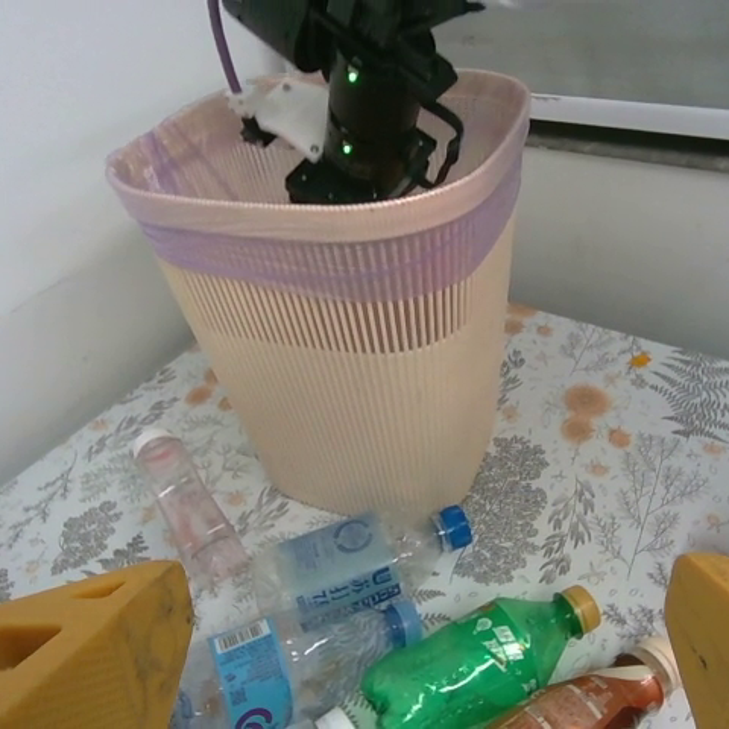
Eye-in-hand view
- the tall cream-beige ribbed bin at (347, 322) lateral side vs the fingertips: left
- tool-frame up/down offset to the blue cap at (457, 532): 0.236 m down
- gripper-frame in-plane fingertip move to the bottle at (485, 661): 0.038 m to the right; 0.242 m down
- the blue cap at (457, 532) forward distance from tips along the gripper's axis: 0.285 m
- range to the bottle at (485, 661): 0.357 m
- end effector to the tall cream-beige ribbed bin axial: 0.252 m
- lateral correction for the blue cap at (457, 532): right
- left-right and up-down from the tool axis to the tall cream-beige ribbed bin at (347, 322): 0.044 m to the left; 0.054 m down
